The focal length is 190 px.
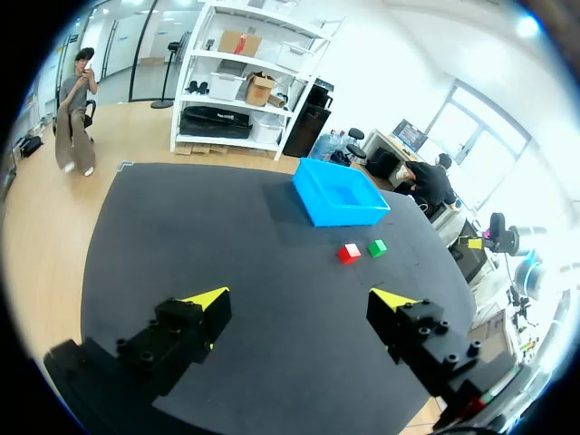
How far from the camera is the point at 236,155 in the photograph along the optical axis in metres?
1.723

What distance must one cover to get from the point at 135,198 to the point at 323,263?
375mm

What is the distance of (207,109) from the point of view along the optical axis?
1.443 m

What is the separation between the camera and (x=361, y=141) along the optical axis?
260.6cm

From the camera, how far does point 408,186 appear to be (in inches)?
75.21

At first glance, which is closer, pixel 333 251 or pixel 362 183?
pixel 333 251

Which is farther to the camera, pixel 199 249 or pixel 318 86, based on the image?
pixel 318 86

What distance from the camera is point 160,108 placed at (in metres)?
1.821

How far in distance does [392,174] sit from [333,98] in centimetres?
178.5

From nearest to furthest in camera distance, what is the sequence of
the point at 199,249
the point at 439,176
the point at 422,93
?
the point at 199,249 → the point at 439,176 → the point at 422,93

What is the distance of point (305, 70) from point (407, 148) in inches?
81.57

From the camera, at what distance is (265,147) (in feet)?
5.899

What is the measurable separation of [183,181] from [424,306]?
1.337 feet

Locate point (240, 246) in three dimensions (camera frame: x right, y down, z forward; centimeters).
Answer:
(-9.4, 4.1, 29.7)

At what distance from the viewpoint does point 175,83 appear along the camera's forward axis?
5.960 ft

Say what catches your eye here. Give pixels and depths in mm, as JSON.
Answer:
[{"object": "red cube", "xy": [349, 254], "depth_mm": 360}]

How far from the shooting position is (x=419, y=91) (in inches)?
84.77

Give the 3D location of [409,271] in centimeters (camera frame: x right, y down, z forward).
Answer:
(30.4, 13.7, 45.0)
